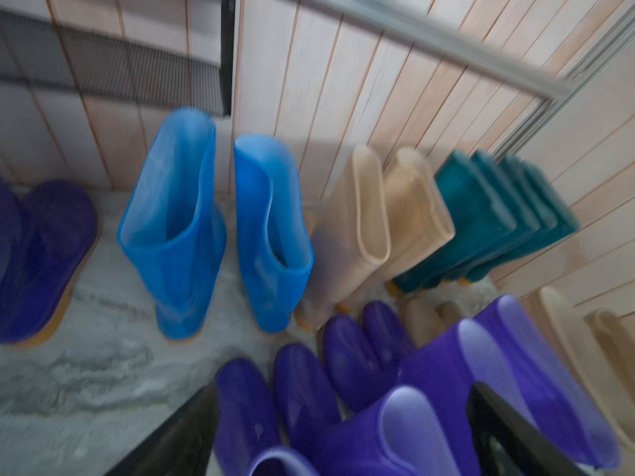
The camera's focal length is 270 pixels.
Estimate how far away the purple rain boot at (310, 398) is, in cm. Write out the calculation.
Actual span ≈ 8.0 cm
Endpoints: (279, 410), (333, 390)
Span in pixels = sqrt((333 - 279)^2 + (410 - 390)^2) = 58 px
Distance from the camera = focal length * actual span / span in pixels = 270 * 8.0 / 58 = 37.2 cm
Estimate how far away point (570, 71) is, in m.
0.585
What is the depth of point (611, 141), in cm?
55.5
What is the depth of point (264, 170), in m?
0.268
